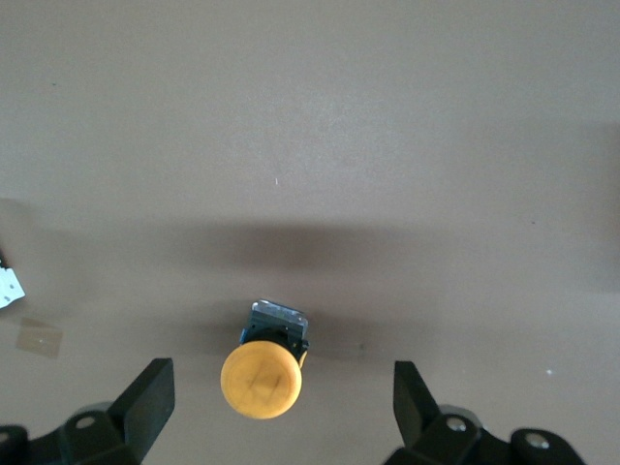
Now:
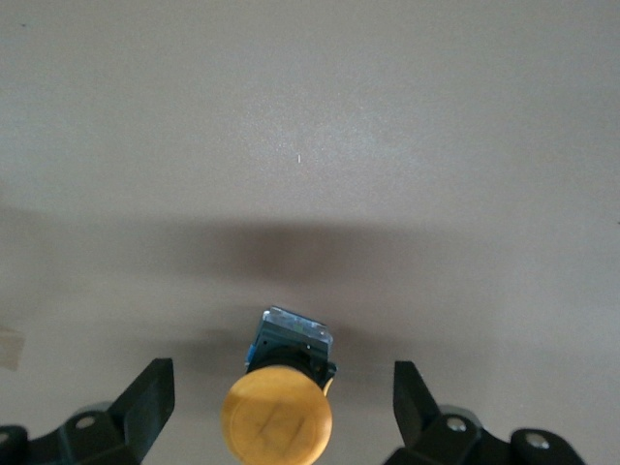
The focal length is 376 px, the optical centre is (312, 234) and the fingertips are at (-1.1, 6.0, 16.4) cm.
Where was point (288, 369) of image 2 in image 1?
[269, 342]
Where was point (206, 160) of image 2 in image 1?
[202, 184]
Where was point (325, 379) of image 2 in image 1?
[301, 352]
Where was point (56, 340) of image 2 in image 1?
[88, 333]
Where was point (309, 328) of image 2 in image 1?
[289, 315]
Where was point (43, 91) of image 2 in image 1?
[71, 136]
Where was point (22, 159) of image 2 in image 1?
[54, 189]
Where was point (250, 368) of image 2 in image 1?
[242, 344]
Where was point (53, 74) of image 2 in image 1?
[78, 121]
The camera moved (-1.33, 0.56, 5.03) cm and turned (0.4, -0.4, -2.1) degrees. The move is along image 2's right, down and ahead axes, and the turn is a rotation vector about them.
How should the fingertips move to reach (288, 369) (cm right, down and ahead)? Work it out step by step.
In image 1: (269, 342)
Lens distortion: small
Corrected for the turn = (269, 342) rotated by (-0.4, 0.4, 2.1) degrees = (268, 343)
Disparity in y = 343 - 369 = -26 px
Pixels from centre = 343 - 234 = 109 px
Depth = (focal length * move down - pixels from centre * move ahead) / disparity = (376 * 0.56 - 109 * 5.03) / (-26) = (210.56 - 548.27) / (-26) = -337.71 / (-26) = 13.0 cm
Right of the camera = (x - centre x) * depth / focal length = (288 - 312) * 13.0 / 376 = -0.8 cm
Down from the camera = (y - centre y) * depth / focal length = (369 - 234) * 13.0 / 376 = 4.7 cm
From the fingertips = (right, down, depth) - fingertips = (-0.8, 4.7, 13.0) - (-1.1, 6.0, 16.4) = (0.3, -1.3, -3.4) cm
Is that point where the fingertips would close? maybe
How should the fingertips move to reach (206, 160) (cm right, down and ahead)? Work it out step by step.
In image 1: (202, 184)
Lens distortion: small
Corrected for the turn = (202, 184) rotated by (-0.4, 0.4, 2.1) degrees = (207, 183)
Disparity in y = 183 - 160 = 23 px
Pixels from centre = 183 - 234 = -51 px
Depth = (focal length * move down - pixels from centre * move ahead) / disparity = (376 * 0.56 - (-51) * 5.03) / 23 = (210.56 - (-256.53)) / 23 = 467.09 / 23 = 20.3 cm
Right of the camera = (x - centre x) * depth / focal length = (206 - 312) * 20.3 / 376 = -5.7 cm
Down from the camera = (y - centre y) * depth / focal length = (160 - 234) * 20.3 / 376 = -4.0 cm
From the fingertips = (right, down, depth) - fingertips = (-5.7, -4.0, 20.3) - (-1.1, 6.0, 16.4) = (-4.6, -10.0, 3.9) cm
Is that point where the fingertips would close? no
